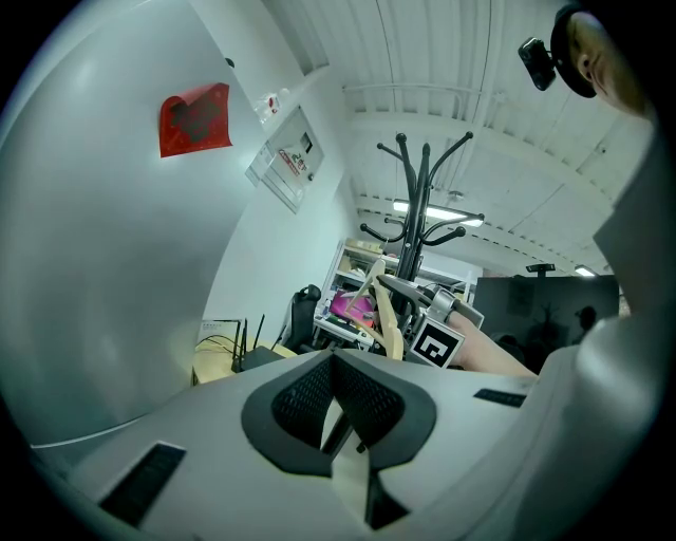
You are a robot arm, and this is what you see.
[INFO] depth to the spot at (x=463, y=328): 6.8 inches.
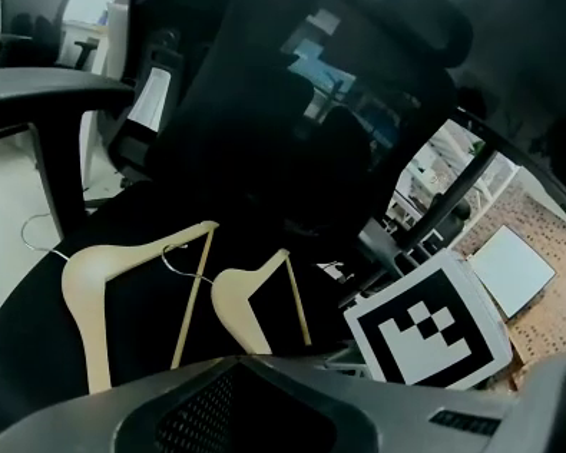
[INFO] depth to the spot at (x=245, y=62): 13.2 inches.
